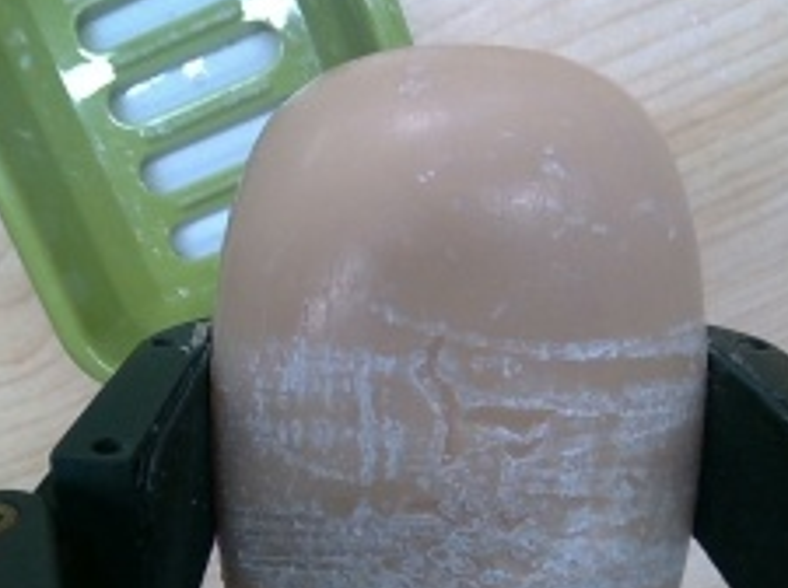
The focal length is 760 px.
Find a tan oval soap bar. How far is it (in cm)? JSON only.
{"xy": [460, 355], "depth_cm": 6.9}
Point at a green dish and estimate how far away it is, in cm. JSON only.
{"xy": [120, 54], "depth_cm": 17.7}
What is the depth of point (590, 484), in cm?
7.2
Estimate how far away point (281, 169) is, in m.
0.073
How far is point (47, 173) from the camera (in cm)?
16.9
